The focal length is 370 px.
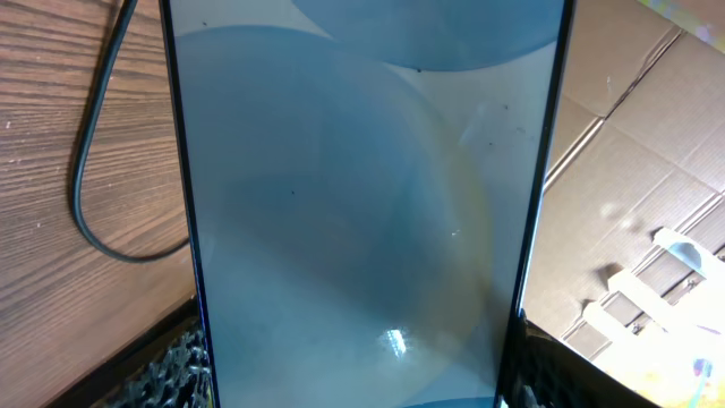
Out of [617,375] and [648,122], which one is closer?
[648,122]

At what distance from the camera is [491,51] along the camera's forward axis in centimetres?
6.3

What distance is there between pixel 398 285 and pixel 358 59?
4.5 cm

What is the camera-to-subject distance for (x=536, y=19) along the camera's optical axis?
0.061m

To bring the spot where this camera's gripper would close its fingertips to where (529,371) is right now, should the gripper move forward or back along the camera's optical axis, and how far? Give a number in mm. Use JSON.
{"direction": "back", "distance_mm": 17}

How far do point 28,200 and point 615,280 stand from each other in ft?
3.621

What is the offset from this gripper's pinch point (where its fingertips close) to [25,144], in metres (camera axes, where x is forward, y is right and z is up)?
(0.072, -0.154, 0.061)

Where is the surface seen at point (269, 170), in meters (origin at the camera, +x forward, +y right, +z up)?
(0.070, -0.018, 0.006)

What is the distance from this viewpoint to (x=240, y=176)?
70 millimetres

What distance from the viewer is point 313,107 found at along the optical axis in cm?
6.6

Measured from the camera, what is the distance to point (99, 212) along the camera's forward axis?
0.776ft

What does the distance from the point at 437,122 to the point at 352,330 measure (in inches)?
1.86

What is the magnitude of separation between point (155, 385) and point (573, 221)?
1.003m

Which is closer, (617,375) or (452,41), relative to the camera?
(452,41)

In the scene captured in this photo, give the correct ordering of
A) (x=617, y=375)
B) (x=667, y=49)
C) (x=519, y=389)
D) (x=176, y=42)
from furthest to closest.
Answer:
(x=617, y=375) → (x=667, y=49) → (x=519, y=389) → (x=176, y=42)

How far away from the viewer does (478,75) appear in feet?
0.213

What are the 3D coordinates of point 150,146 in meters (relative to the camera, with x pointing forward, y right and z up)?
(0.243, -0.142, 0.038)

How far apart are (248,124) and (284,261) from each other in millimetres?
28

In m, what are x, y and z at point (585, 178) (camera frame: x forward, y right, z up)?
(0.869, 0.526, 0.062)

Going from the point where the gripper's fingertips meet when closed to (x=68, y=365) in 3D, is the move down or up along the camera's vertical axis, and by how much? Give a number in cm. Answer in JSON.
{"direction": "down", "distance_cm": 10.8}

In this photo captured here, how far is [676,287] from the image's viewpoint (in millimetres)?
882

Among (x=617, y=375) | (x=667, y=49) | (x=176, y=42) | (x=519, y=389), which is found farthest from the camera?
(x=617, y=375)

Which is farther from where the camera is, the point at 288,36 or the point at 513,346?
the point at 513,346

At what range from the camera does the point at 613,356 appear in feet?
3.192

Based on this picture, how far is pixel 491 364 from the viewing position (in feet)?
0.275

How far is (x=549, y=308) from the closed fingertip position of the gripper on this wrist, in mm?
1048

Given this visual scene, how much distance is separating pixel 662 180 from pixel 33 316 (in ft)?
3.545
